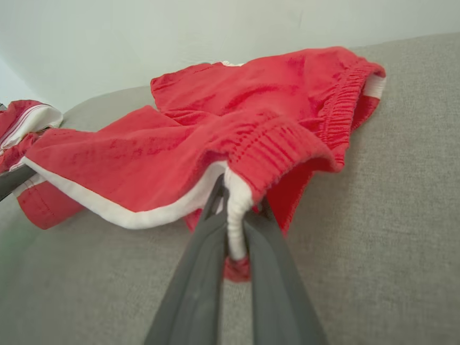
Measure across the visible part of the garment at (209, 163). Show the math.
True size ≈ 24.1 cm
Opposite edges: (101, 216), (383, 80)
Apparent size = √((383 − 101)² + (216 − 80)²) = 313 px
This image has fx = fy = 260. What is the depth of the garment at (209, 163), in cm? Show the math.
Depth = focal length × true size ÷ apparent size = 260 × 24.1 ÷ 313 = 20.0 cm
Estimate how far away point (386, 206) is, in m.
0.147
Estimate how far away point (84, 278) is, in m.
0.197
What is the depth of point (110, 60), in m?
0.738
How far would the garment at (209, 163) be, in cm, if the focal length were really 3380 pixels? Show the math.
Depth = focal length × true size ÷ apparent size = 3380 × 24.1 ÷ 313 = 260.2 cm
